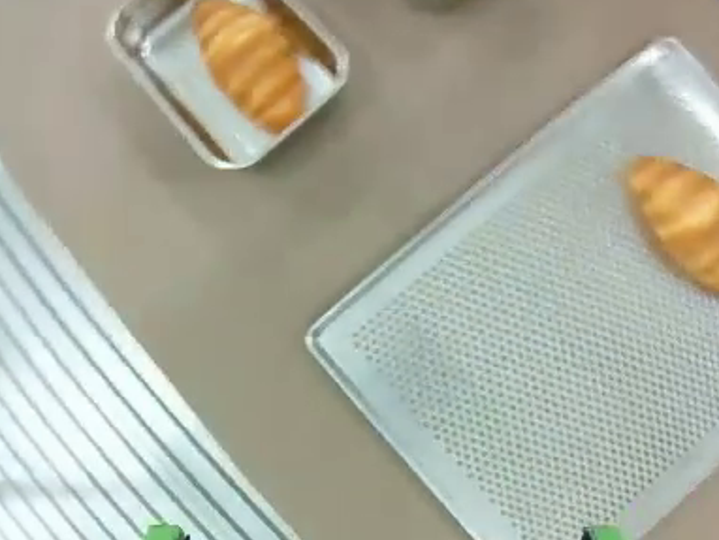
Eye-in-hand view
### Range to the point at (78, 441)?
roughly 689 mm

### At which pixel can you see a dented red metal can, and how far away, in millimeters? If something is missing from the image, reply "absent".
absent

